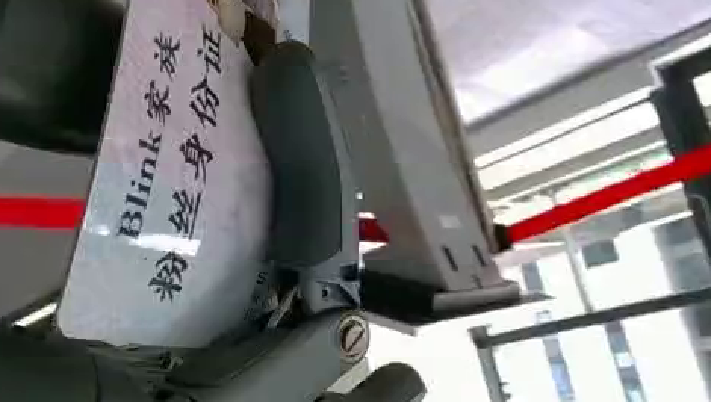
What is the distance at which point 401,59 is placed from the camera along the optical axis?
1.413m

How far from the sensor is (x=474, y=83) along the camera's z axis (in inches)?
121.59

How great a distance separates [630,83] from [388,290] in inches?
98.77

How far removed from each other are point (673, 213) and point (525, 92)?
101.7 cm

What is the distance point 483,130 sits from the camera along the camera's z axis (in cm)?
373.0

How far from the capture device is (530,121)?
3.553 meters

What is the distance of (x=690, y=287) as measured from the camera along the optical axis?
11.240 feet

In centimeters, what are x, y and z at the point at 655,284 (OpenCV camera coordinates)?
(156.4, 44.3, 353.8)

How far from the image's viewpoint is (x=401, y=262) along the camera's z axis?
1.228m

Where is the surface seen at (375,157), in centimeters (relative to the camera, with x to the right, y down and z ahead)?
(3.6, -8.3, 127.4)

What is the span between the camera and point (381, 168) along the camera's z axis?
1263mm

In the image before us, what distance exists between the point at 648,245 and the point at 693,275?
26.9 centimetres

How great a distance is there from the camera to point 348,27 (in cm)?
133.3

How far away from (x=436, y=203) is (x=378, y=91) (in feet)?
0.808
